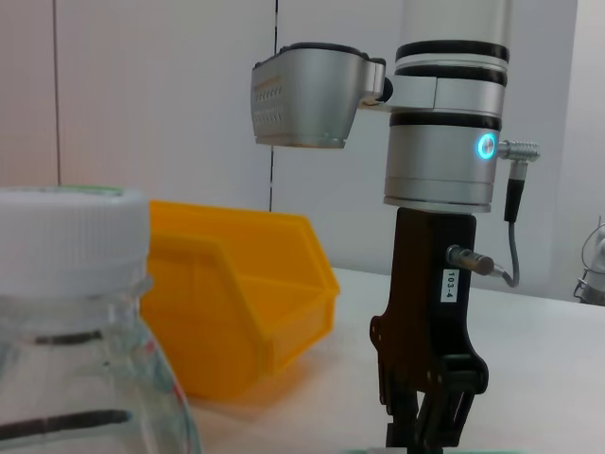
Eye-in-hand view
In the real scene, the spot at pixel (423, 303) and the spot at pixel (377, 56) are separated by 0.577 m, point to point.
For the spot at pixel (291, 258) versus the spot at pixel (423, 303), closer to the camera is the spot at pixel (423, 303).
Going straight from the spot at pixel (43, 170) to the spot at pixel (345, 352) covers 0.311 m.
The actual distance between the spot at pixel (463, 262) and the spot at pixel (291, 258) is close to 0.229 m.
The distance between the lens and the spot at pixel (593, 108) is 2.142 m.
